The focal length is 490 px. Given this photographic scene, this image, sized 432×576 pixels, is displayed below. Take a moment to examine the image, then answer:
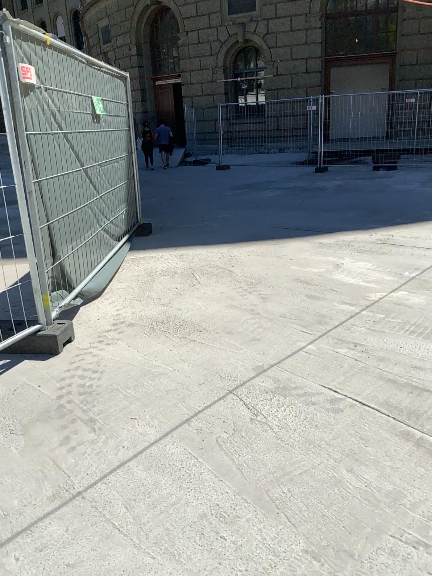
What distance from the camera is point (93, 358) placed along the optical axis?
3.07 m

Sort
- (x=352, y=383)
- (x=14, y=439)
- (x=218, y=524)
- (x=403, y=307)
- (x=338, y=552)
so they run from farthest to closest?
1. (x=403, y=307)
2. (x=352, y=383)
3. (x=14, y=439)
4. (x=218, y=524)
5. (x=338, y=552)

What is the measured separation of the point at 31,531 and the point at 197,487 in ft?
2.08

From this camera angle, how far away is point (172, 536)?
1751 mm

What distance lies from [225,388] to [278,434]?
49cm

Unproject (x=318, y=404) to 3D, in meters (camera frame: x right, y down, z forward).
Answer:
(0.52, 0.59, 2.50)

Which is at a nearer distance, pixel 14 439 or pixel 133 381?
pixel 14 439

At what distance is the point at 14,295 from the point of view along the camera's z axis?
13.4 feet

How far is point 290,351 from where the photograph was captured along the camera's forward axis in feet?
10.2

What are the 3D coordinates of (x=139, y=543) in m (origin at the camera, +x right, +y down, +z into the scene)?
(-0.27, 0.89, 1.73)

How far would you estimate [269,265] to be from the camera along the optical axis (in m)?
4.87

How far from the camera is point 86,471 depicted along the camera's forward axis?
210cm

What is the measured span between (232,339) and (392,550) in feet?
5.85

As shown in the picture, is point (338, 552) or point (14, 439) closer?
point (338, 552)

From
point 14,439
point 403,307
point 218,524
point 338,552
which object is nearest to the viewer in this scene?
point 338,552

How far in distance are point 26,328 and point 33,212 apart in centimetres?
83

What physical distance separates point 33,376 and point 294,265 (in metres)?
2.80

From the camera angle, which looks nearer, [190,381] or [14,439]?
[14,439]

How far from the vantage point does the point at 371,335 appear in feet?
10.8

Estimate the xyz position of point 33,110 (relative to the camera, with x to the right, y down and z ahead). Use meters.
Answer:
(-1.17, -1.14, 3.15)

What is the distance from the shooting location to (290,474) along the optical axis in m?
2.03

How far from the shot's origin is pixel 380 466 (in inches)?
80.5

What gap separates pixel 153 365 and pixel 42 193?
4.54 feet
